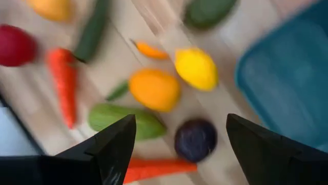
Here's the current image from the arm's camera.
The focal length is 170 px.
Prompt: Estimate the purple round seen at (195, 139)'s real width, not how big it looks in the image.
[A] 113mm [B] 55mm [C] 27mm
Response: [B] 55mm

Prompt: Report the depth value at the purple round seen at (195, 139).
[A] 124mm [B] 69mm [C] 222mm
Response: [C] 222mm

